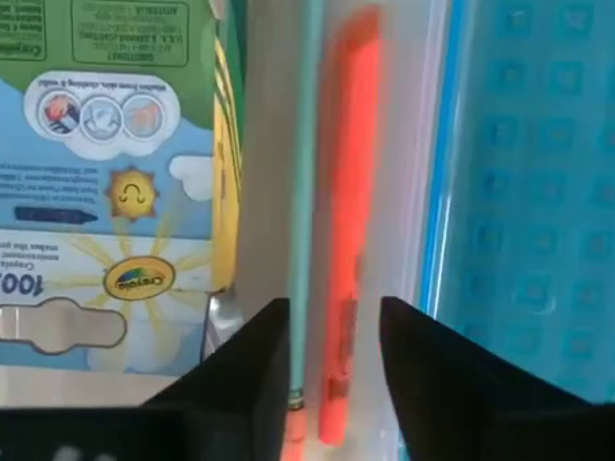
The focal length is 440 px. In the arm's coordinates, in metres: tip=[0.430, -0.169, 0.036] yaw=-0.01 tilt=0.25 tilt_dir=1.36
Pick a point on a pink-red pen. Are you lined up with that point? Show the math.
Pink-red pen: pixel (352, 199)
Spot straight below the gripper: (326, 286)
Offset right in the picture ≈ 0.007 m
Offset up in the picture ≈ 0.028 m
Picture right, in the arm's axes = (cos(yaw), sin(yaw)) = (cos(-0.01), sin(-0.01)) = (1.000, -0.010)
Picture up, in the arm's axes = (-sin(yaw), cos(yaw)) = (0.010, 1.000)
Move = offset right * picture right + offset up * picture up = 0.007 * (1.000, -0.010) + 0.028 * (0.010, 1.000) = (0.007, 0.028) m
Goal = tip + move = (0.430, -0.169) + (0.007, 0.028) = (0.437, -0.141) m
Distance to move = sqrt(0.007^2 + 0.028^2) = 0.029 m
Lined up (within 0.02 m)? 0.029 >= 0.02, so no
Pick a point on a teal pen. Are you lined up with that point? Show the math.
Teal pen: pixel (303, 173)
Spot straight below the gripper: (326, 286)
Offset right in the picture ≈ -0.008 m
Offset up in the picture ≈ 0.036 m
Picture right, in the arm's axes = (cos(yaw), sin(yaw)) = (cos(-0.01), sin(-0.01)) = (1.000, -0.010)
Picture up, in the arm's axes = (-sin(yaw), cos(yaw)) = (0.010, 1.000)
Move = offset right * picture right + offset up * picture up = -0.008 * (1.000, -0.010) + 0.036 * (0.010, 1.000) = (-0.008, 0.036) m
Goal = tip + move = (0.430, -0.169) + (-0.008, 0.036) = (0.422, -0.133) m
Distance to move = sqrt((-0.008)^2 + 0.036^2) = 0.037 m
Lined up (within 0.02 m)? 0.037 >= 0.02, so no
